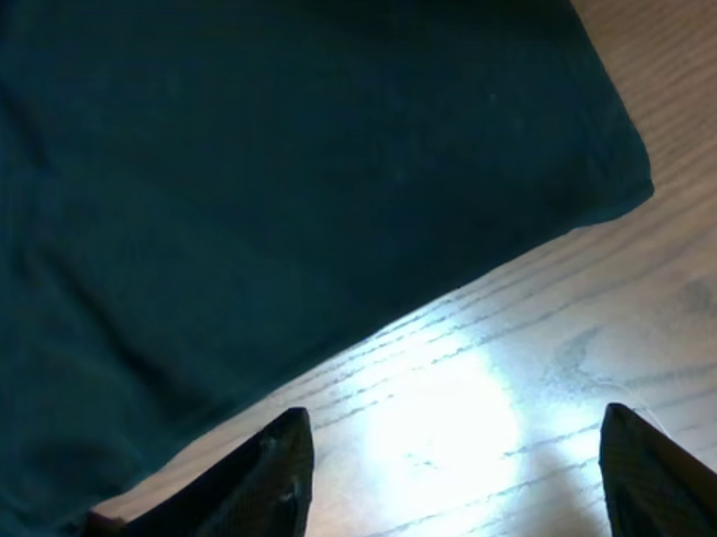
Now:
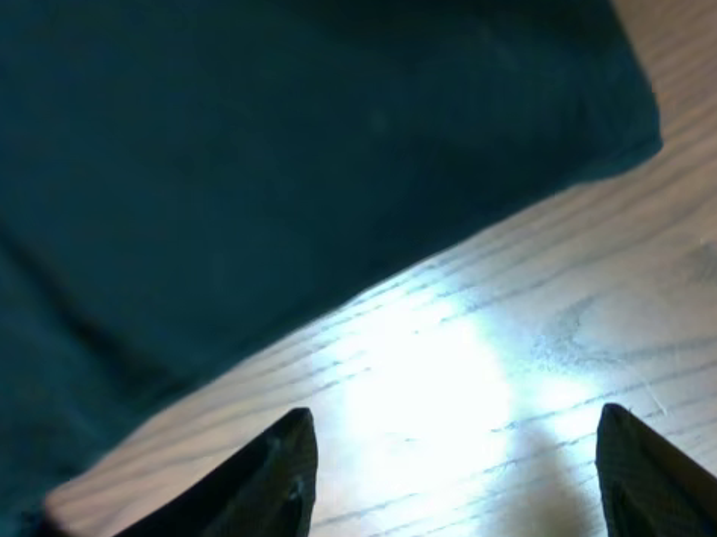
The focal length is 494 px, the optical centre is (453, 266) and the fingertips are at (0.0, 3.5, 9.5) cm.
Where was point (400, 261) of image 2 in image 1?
[420, 297]
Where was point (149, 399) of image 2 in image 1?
[190, 425]
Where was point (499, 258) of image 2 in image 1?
[509, 293]
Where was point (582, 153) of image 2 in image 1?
[582, 199]
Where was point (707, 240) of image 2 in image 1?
[698, 276]
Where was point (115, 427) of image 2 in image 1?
[160, 450]
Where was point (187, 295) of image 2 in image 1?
[226, 329]
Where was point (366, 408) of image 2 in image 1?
[388, 433]
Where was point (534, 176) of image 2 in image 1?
[539, 219]
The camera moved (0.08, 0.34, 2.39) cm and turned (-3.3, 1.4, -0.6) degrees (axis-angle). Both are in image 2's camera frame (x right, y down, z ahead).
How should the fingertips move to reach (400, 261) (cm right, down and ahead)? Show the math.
Match in image 1: (420, 297)
Lens distortion: small
Corrected for the turn = (420, 297) rotated by (3.3, -1.4, 0.6) degrees = (408, 268)
Disparity in x = 408 - 400 = 8 px, too small to triangulate
Estimated depth: about 22.2 cm
Right of the camera = (x - centre x) * depth / focal length = (400 - 453) * 22.2 / 494 = -2.4 cm
Down from the camera = (y - centre y) * depth / focal length = (261 - 266) * 22.2 / 494 = -0.2 cm
Offset = (right, down, depth) - fingertips = (-2.4, -0.2, 22.2) - (0.0, 3.5, 9.5) = (-2.4, -3.7, 12.7) cm
Would the fingertips close on that exact spot? no
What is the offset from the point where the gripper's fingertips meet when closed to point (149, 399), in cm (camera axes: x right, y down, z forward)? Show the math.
Match in image 1: (190, 425)
Lens distortion: small
Corrected for the turn = (190, 425) rotated by (3.3, -1.4, 0.6) degrees = (177, 393)
Disparity in x = 177 - 149 = 28 px
Pixels from centre = 177 - 453 = -276 px
Depth = (focal length * move right - pixels from centre * move ahead) / disparity = (494 * 0.08 - (-276) * 2.39) / 28 = (39.52 - (-659.64)) / 28 = 699.16 / 28 = 25.0 cm
Right of the camera: about -15.6 cm
Down from the camera: about 6.8 cm
Offset = (right, down, depth) - fingertips = (-15.6, 6.8, 25.0) - (0.0, 3.5, 9.5) = (-15.6, 3.3, 15.5) cm
Would the fingertips close on that exact spot? no
